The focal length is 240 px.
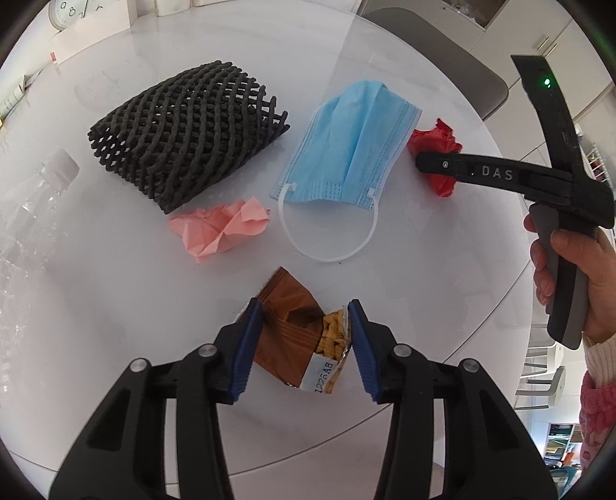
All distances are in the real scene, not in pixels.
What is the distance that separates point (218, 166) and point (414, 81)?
0.342 metres

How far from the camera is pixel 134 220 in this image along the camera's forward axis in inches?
5.08

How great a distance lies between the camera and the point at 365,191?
6.22 inches

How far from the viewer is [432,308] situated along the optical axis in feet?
0.520

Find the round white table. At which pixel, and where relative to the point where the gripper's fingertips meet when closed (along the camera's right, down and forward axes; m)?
[423, 269], offset (0.093, -0.021, 0.036)

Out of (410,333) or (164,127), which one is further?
(410,333)

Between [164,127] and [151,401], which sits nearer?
[151,401]

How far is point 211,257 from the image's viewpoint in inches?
5.32

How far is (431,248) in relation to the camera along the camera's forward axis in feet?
0.571

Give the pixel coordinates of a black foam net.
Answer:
[184,130]

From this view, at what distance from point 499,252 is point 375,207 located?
175mm

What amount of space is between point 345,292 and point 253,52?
288 millimetres

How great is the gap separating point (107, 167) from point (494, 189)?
42.0 cm

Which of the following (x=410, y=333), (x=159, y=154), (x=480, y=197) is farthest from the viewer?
(x=480, y=197)

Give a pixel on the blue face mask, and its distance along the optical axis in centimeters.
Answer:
(354, 150), 13.8 centimeters

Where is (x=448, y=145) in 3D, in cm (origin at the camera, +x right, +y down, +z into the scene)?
(12.5, -9.1, 16.3)

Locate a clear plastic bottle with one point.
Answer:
(34,200)

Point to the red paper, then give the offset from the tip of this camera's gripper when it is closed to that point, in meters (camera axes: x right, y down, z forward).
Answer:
(435, 142), offset (0.113, -0.129, 0.035)

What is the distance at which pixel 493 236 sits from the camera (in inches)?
8.03

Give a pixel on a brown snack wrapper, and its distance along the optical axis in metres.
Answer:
(292, 330), 0.107 metres

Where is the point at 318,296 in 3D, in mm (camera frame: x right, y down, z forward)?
(9, 27, 143)

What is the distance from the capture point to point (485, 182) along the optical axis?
11.7 cm

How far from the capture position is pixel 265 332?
0.365 ft
